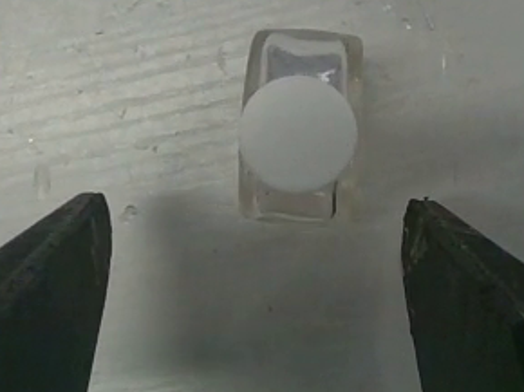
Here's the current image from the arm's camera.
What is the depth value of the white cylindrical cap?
0.102 m
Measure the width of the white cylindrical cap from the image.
0.015 m
